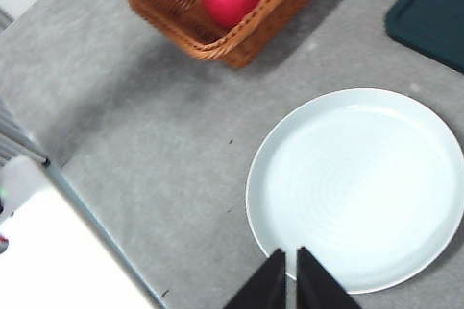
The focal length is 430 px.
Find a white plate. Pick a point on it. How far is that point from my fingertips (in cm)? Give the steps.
Where the fingertips would meet: at (292, 261), depth ≈ 12.3 cm
White plate: at (356, 178), depth ≈ 37.6 cm
Forward = object depth − fingertip depth = 37.6 − 12.3 = 25.3 cm
Right of the fingertips ≈ 5.8 cm
Down from the fingertips ≈ -1.1 cm
Distance = √(forward² + right² + down²) = √(25.3² + 5.8² + (-1.1)²) = 26.0 cm
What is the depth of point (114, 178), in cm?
47.4
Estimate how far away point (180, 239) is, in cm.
41.1
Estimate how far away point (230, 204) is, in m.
0.410
